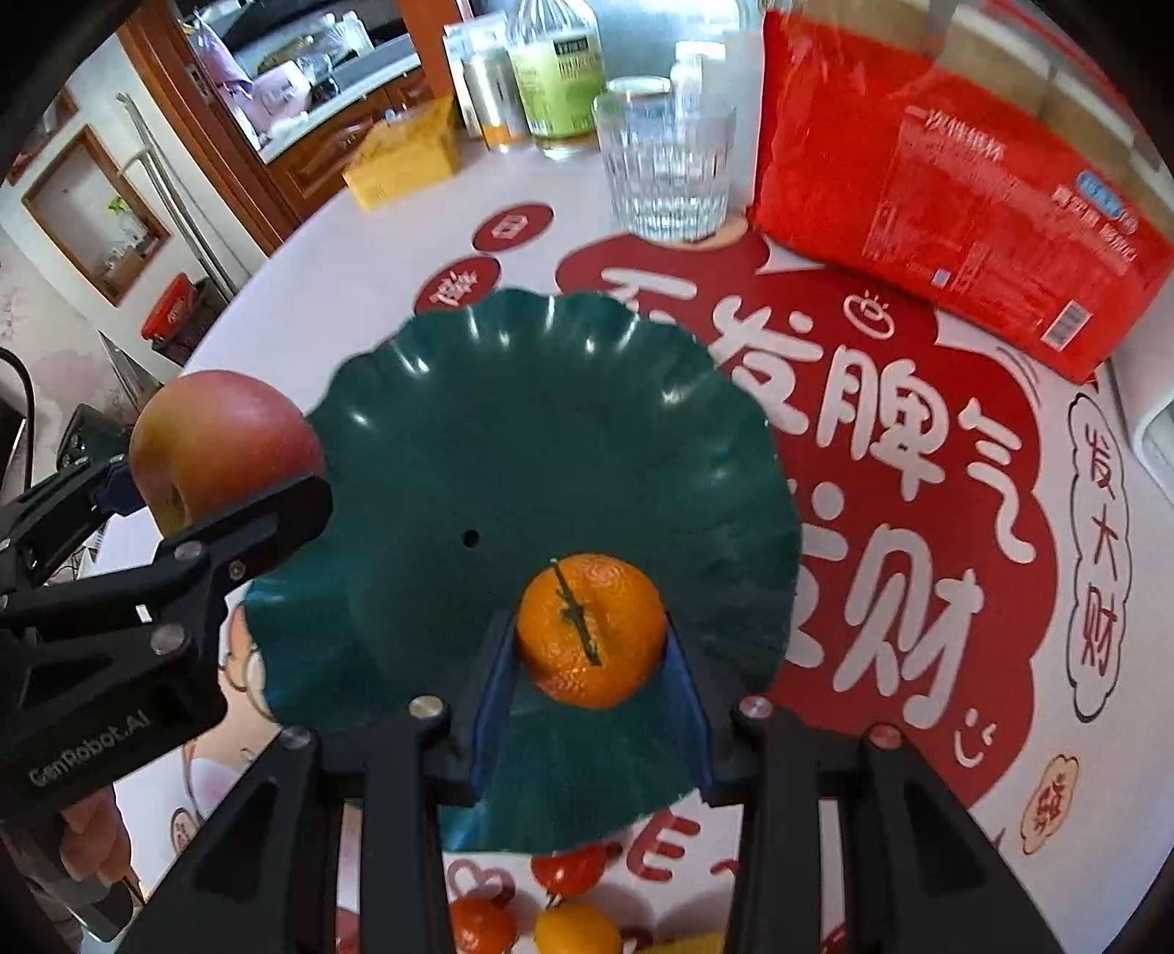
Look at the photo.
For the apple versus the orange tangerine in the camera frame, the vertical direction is up.
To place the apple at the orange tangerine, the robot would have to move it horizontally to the right in the image.
